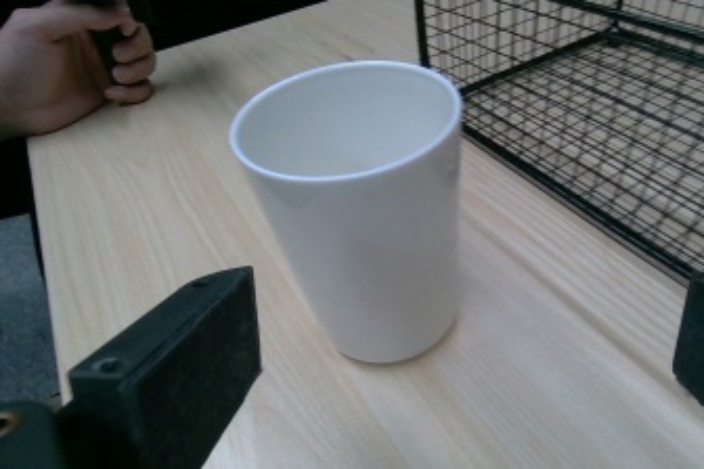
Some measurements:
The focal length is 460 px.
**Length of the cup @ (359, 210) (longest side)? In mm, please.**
115 millimetres

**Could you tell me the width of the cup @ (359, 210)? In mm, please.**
63 millimetres

